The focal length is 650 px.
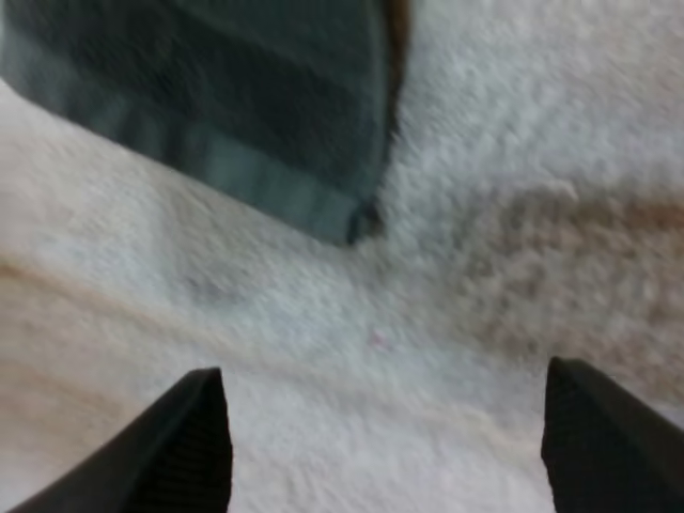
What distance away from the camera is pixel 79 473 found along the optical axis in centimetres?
7.9

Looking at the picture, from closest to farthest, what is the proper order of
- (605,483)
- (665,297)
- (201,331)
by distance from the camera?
(605,483), (665,297), (201,331)

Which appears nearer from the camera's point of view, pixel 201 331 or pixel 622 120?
pixel 622 120

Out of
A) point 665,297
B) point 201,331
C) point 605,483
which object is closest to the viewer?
point 605,483

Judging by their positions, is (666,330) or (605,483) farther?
(666,330)

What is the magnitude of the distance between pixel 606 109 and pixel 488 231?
4.6 cm

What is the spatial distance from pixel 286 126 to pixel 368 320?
7.0cm

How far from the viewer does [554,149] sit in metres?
0.183

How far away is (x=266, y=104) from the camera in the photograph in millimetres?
213

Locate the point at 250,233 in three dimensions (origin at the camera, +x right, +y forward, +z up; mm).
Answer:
(-37, 241, 12)

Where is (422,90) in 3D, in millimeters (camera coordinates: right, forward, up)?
(22, 198, 53)

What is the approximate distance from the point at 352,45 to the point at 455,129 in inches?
1.62

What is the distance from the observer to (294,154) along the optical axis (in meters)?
0.214

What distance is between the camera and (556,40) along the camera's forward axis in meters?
0.179

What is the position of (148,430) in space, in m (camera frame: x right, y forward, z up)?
(-0.027, 0.089, -0.022)

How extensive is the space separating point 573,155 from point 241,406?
0.152 m

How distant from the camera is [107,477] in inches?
3.05

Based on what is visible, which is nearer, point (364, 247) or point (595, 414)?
point (595, 414)

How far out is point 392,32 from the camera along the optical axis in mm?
199

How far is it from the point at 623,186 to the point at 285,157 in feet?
0.340

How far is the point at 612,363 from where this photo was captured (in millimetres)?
179

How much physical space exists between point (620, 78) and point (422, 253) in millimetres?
74

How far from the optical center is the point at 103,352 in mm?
289
